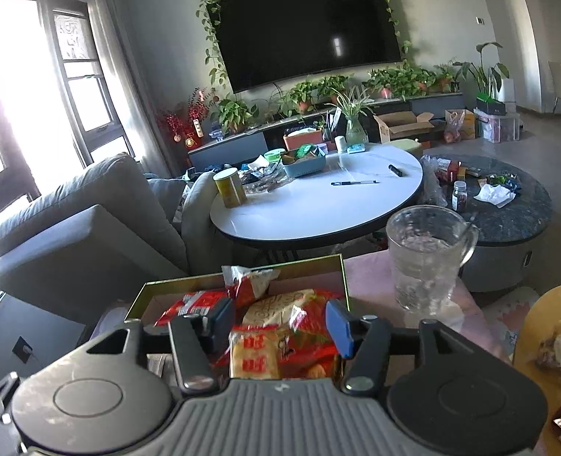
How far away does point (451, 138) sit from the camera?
193.5cm

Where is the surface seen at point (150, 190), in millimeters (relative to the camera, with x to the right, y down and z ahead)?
(-296, -88, 574)

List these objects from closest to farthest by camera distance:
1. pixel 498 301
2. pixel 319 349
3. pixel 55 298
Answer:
pixel 319 349, pixel 55 298, pixel 498 301

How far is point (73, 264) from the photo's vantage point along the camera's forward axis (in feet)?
1.46

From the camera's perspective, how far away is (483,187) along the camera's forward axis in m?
0.72

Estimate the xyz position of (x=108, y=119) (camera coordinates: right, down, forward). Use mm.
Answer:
(-1386, -891, 1777)

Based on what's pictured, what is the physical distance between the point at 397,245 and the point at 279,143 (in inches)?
83.39

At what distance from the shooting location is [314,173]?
95.9cm

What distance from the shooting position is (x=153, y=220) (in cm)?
58.8

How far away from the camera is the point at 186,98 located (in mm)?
2119

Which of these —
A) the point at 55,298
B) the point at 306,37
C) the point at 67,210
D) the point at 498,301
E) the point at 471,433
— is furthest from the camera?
the point at 306,37

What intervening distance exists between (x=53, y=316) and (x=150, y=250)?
0.86 meters

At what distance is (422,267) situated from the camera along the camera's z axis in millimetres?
231

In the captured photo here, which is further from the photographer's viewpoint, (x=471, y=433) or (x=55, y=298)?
(x=55, y=298)

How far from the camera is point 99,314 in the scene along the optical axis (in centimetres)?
67.6

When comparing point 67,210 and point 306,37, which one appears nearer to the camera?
point 67,210

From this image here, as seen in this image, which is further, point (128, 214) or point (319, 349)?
point (128, 214)

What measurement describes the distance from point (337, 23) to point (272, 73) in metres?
0.75

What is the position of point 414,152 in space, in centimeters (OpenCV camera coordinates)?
(77.1, -44.3, 141.4)

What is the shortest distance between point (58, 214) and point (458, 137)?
2.60 meters

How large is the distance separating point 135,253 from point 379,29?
2.54 metres

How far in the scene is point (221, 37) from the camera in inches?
73.04

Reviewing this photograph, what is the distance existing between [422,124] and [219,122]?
5.466 feet
